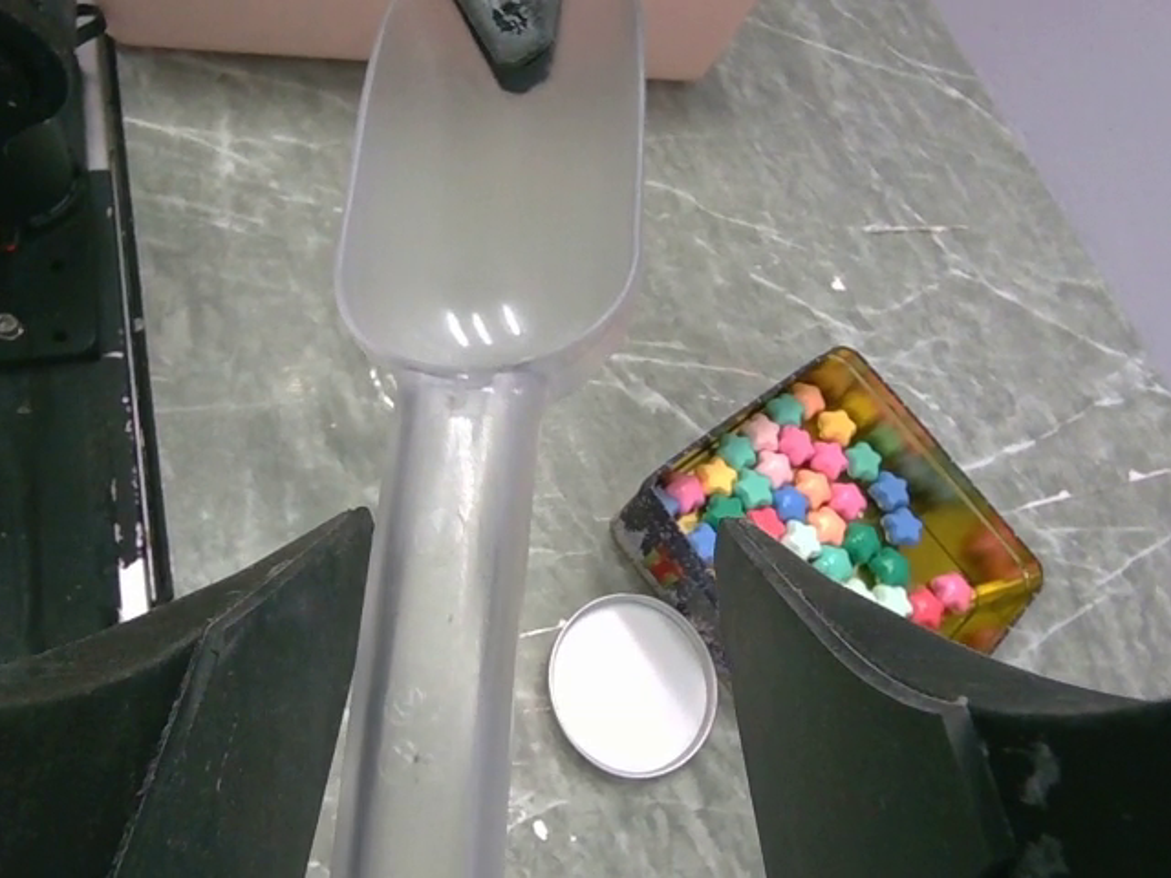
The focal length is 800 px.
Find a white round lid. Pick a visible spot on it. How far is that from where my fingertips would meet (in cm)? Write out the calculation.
Where the fingertips would meet: pixel (539, 535), depth ≈ 14.9 cm
White round lid: pixel (633, 677), depth ≈ 38.8 cm
Forward = object depth - fingertip depth = 38.8 - 14.9 = 23.9 cm
Right of the fingertips ≈ 3.7 cm
Down from the fingertips ≈ 10.0 cm
Total distance = √(forward² + right² + down²) = √(23.9² + 3.7² + 10.0²) = 26.2 cm
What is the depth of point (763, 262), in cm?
54.0
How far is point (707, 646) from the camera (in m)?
0.40
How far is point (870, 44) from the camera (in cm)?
69.7
